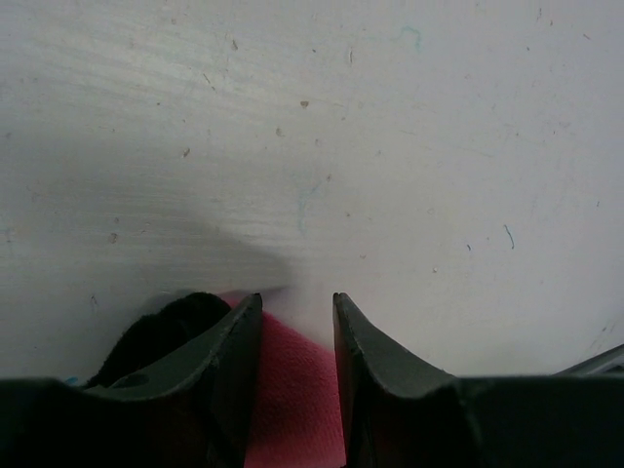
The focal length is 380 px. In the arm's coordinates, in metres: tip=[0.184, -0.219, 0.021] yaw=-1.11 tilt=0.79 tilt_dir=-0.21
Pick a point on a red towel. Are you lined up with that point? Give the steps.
Red towel: at (295, 431)
Where the gripper would land if lowered vertically: (280, 287)
Error right in the image ≈ -0.013 m (measured parallel to the ground, though from here the point appears right of the landing spot)
Error up in the image ≈ -0.038 m
Image right, in the arm's axes = (cos(yaw), sin(yaw)) = (cos(-1.11), sin(-1.11)) = (0.445, -0.896)
Image up, in the arm's axes = (-sin(yaw), cos(yaw)) = (0.896, 0.445)
Move = error right * image right + error up * image up = -0.013 * (0.445, -0.896) + (-0.038) * (0.896, 0.445) = (-0.040, -0.005) m
New position = tip + move = (0.184, -0.219) + (-0.040, -0.005) = (0.144, -0.224) m
Length of the move = sqrt((-0.040)^2 + (-0.005)^2) = 0.040 m
Lined up (within 0.02 m)? 0.040 >= 0.02, so no
